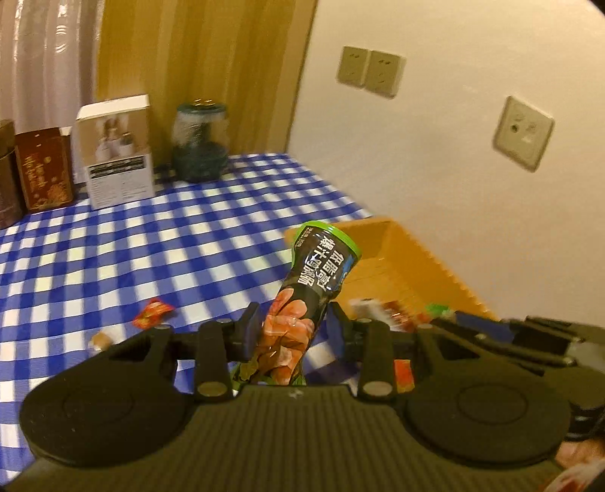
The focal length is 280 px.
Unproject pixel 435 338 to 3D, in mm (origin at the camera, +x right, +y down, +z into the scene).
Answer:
(50, 35, 86)

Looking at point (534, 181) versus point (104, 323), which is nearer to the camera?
point (104, 323)

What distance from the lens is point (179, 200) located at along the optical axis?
50.2 centimetres

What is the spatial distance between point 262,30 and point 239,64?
10.4cm

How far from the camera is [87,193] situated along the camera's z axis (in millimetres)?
469

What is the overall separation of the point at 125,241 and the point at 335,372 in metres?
0.360

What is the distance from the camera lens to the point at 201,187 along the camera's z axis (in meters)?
0.554

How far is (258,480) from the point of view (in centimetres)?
3.5

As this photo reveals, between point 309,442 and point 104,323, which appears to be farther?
point 104,323

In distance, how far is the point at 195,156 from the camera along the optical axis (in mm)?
528

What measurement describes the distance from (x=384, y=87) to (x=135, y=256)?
53.4cm

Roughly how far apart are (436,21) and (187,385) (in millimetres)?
647

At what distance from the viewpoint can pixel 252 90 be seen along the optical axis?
622 millimetres

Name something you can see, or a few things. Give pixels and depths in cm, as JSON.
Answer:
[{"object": "dark green-trimmed snack packet", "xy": [303, 288], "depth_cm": 14.8}, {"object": "checked desk", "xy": [132, 246], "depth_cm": 38.5}]

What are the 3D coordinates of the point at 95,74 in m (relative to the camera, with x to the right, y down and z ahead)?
(-0.401, -0.332, 0.389)

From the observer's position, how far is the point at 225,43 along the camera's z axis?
1.663ft

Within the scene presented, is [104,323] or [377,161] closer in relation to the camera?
[104,323]

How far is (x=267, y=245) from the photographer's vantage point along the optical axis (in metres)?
0.448
